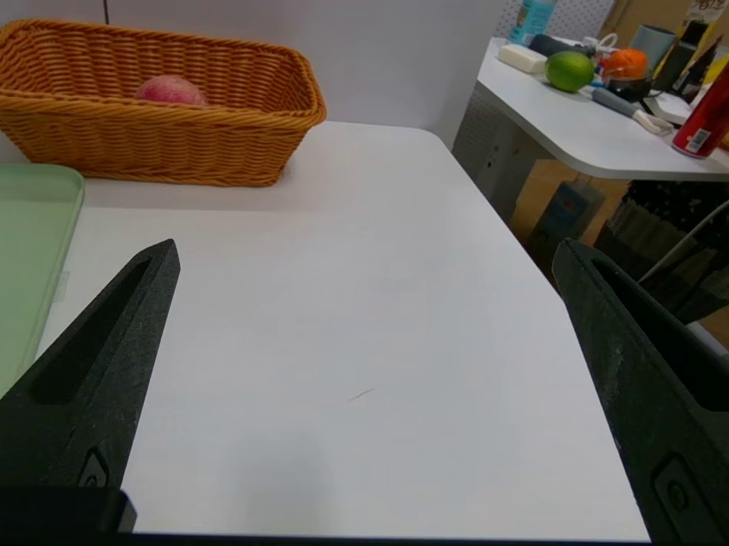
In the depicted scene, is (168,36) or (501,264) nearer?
(501,264)

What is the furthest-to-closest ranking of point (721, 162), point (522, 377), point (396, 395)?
point (721, 162), point (522, 377), point (396, 395)

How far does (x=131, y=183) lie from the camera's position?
43.5 centimetres

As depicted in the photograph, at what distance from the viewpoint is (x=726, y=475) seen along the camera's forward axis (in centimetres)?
6.9

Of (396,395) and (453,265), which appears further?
(453,265)

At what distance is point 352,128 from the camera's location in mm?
622

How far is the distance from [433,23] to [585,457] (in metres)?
0.49

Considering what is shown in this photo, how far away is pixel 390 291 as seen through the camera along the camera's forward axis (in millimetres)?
399

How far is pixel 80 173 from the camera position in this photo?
1.385 feet

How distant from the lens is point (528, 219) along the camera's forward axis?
1992 millimetres

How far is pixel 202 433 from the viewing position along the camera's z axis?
27.0 cm

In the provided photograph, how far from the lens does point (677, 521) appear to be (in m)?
0.08

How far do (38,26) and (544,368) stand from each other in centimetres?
55.9

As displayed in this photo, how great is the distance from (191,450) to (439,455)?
143 mm

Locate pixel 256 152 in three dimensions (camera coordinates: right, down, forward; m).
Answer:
(-0.096, -0.107, 0.431)

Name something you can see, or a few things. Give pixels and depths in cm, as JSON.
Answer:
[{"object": "pink peach", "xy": [171, 90], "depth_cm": 41.8}, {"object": "red can", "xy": [717, 103], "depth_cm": 75.0}, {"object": "side table", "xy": [591, 136], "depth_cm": 77.1}]

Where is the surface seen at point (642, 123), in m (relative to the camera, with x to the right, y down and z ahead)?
(0.460, -0.249, 0.858)

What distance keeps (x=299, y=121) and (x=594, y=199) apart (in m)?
1.45
